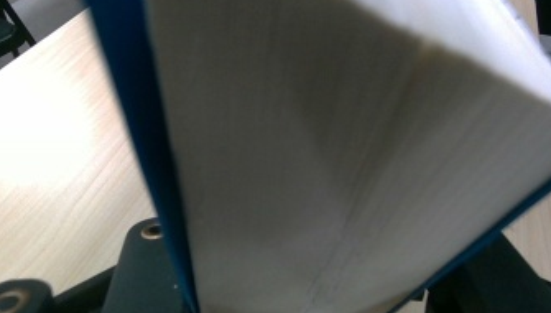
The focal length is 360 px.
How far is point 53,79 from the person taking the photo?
406mm

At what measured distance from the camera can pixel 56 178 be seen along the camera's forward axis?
31.5 centimetres

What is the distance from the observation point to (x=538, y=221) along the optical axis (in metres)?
0.282

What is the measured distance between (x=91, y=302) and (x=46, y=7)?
1.830 meters

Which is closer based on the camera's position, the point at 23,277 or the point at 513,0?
the point at 23,277

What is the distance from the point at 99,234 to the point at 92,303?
239mm

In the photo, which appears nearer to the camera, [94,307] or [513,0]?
[94,307]

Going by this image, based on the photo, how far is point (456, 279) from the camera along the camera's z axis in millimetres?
67

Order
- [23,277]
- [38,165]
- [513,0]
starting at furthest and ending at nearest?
[513,0] → [38,165] → [23,277]

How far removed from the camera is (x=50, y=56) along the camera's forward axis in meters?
0.435

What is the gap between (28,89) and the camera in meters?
0.396

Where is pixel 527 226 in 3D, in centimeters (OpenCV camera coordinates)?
(19.2, 5.3, 28.0)

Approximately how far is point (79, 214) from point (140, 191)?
5.2 centimetres

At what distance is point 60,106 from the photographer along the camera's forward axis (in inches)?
14.85

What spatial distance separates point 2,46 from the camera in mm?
930

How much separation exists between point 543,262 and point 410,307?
10.5 cm

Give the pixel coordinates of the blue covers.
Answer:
[160,167]

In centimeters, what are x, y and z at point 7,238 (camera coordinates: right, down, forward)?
(-21.7, 6.6, 27.8)
